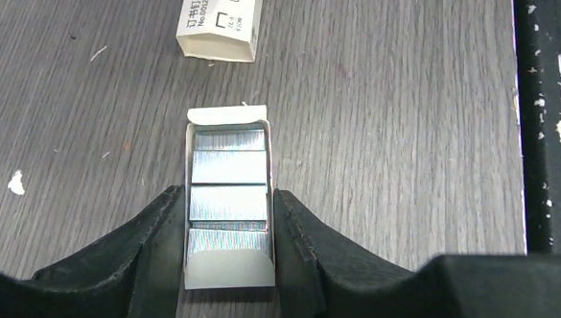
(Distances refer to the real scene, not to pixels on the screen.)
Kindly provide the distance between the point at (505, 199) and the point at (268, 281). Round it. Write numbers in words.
four inches
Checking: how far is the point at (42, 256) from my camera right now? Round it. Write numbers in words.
six inches
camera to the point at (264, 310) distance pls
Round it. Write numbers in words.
six inches
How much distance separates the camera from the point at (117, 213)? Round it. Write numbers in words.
six inches
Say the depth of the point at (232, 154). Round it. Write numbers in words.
six inches
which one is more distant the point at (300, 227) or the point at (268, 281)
the point at (268, 281)
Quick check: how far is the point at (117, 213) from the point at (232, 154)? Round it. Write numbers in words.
two inches
